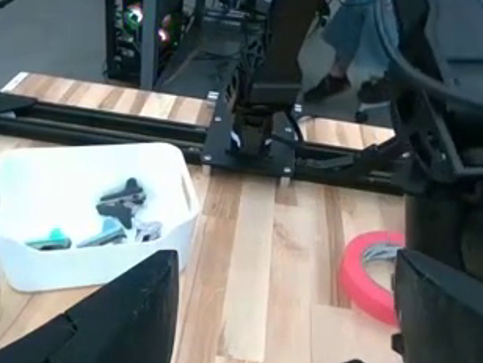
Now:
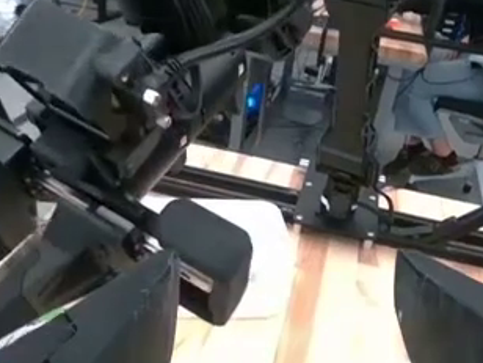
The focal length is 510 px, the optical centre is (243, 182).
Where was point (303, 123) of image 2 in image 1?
[219, 54]
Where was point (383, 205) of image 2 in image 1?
[297, 136]
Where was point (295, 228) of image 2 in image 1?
[204, 170]
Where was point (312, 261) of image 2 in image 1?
[224, 206]
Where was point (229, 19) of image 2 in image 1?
moved
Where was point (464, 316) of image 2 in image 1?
on the gripper
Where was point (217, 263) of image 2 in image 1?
moved
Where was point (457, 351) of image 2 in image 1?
on the gripper
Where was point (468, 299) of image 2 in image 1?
on the gripper
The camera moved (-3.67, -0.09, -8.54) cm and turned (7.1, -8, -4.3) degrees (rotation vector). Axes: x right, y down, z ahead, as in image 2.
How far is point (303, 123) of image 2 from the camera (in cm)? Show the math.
In image 1: (219, 54)
Lens distortion: small
Corrected for the turn = (219, 54) rotated by (-7.1, 8, 4.3) degrees = (297, 120)
Disparity in x = 297 − 303 = -6 px, too small to triangulate
Depth by eye ≈ 278.4 cm
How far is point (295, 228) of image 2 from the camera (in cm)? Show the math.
In image 1: (204, 170)
Lens distortion: small
Corrected for the turn = (204, 170) rotated by (-7.1, 8, 4.3) degrees = (274, 233)
Disparity in x = 274 − 295 = -21 px
Pixels from centre = 274 − 243 = 31 px
Depth = (focal length × move right − pixels from centre × move ahead) / disparity = (510 × (-3.67) − 31 × (-8.54)) / (-21) = (-1871.7 − (-264.74)) / (-21) = -1606.96 / (-21) = 76.5 cm
